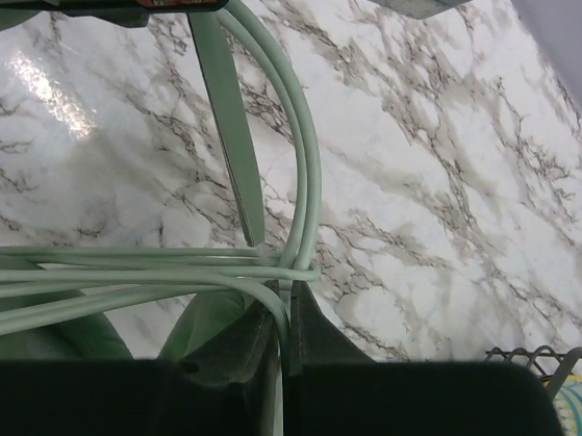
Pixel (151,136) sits 0.323 metres from the camera.
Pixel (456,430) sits 0.030 metres from the camera.
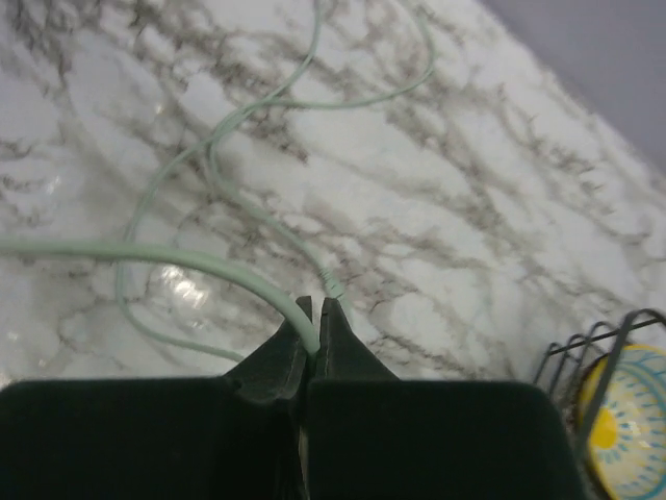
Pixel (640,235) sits 0.475 metres from the camera.
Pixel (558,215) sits 0.444 metres from the camera.
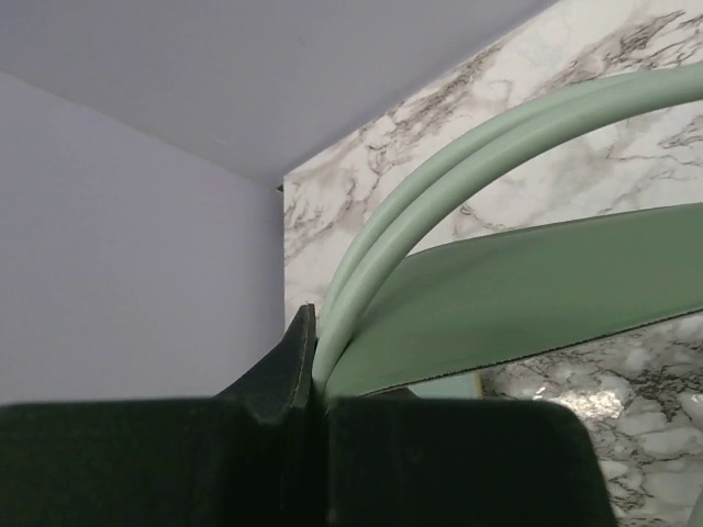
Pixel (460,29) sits 0.401 metres from the camera.
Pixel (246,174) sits 0.586 metres from the camera.
